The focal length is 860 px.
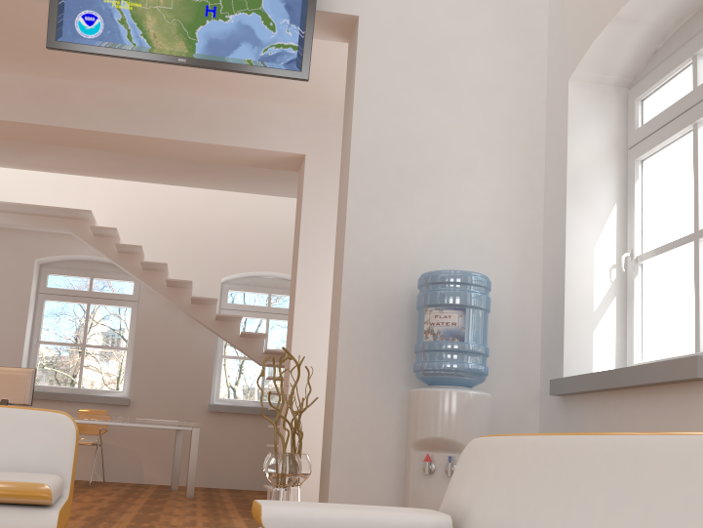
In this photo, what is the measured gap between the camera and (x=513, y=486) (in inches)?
86.0

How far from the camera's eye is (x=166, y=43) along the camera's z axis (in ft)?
15.2

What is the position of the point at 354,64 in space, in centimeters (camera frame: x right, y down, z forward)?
(2, -112, 494)

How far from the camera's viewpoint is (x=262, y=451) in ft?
34.8

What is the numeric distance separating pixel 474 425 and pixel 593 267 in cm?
109

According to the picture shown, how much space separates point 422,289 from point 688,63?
1.67m

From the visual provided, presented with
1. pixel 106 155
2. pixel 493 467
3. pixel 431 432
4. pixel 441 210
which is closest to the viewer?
pixel 493 467

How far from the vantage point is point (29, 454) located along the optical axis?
3.11 m

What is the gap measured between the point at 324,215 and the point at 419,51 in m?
2.48

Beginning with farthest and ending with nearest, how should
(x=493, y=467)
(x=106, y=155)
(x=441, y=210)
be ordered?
(x=106, y=155) > (x=441, y=210) > (x=493, y=467)

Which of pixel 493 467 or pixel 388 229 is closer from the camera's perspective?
pixel 493 467

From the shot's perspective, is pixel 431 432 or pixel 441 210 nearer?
pixel 431 432

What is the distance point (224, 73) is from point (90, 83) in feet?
3.94

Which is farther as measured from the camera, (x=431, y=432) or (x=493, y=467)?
(x=431, y=432)

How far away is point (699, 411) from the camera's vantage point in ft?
10.5

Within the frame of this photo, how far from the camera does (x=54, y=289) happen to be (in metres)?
10.9

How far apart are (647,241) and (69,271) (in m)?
8.16

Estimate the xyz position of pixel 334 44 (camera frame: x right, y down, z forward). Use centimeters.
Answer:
(-12, -155, 619)

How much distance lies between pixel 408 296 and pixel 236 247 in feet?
21.8

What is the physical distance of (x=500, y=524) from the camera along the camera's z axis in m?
2.15

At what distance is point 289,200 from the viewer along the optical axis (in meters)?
11.3

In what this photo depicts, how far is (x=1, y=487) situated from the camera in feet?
8.30

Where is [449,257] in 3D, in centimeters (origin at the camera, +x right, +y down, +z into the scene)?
(54, -4, 475)
